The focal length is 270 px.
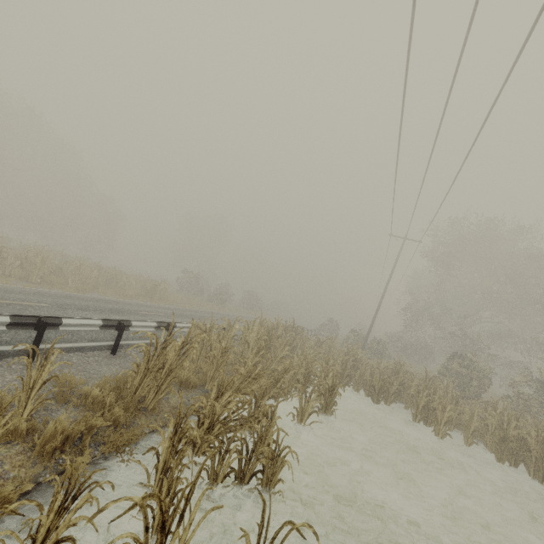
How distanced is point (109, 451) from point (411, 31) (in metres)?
11.3

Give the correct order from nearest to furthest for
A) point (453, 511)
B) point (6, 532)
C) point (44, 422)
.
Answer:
point (6, 532)
point (44, 422)
point (453, 511)

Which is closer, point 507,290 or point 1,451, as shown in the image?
point 1,451

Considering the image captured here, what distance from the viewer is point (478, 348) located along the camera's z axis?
23.2 meters

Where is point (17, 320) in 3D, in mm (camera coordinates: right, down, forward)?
(-5162, 974, 5516)

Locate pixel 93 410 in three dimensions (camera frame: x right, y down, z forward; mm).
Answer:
(-3092, 2413, 4723)

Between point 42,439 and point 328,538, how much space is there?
464cm

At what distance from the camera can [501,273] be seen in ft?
80.2

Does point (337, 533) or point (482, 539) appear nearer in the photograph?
point (337, 533)

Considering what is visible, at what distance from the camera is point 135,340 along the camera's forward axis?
29.5 ft

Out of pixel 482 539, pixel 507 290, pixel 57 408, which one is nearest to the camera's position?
pixel 57 408

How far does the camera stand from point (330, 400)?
8719 mm

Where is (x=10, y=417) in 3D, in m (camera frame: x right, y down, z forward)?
(-3.49, 1.95, 3.63)

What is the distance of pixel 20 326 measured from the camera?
18.5 feet

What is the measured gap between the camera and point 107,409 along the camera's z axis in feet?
14.3

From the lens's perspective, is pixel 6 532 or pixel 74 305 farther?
pixel 74 305

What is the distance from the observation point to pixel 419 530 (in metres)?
5.39

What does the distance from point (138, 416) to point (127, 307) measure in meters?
10.3

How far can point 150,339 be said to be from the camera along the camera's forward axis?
4965 mm

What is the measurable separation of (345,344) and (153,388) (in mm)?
29694
